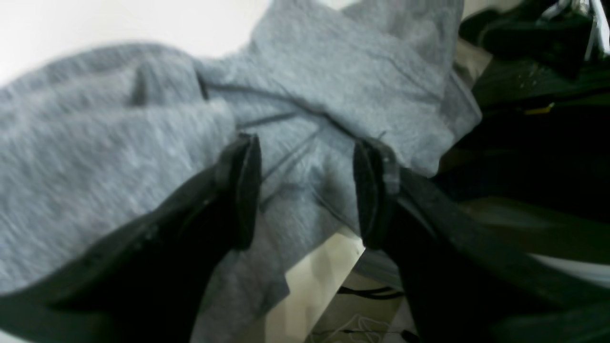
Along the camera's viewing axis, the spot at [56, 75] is 115 mm out.
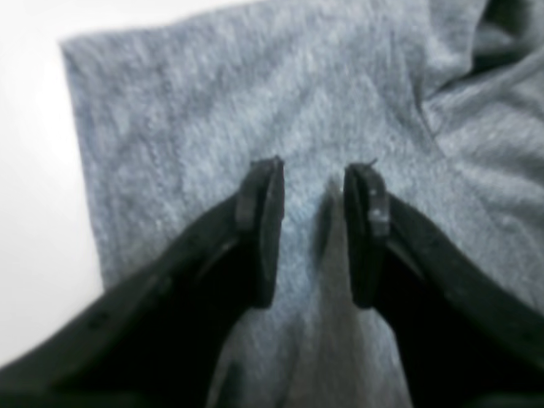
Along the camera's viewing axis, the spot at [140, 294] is 65 mm out.
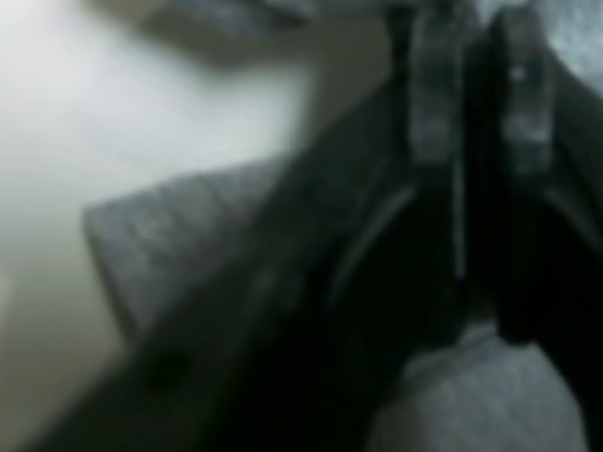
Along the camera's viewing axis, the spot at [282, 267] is 77 mm out.
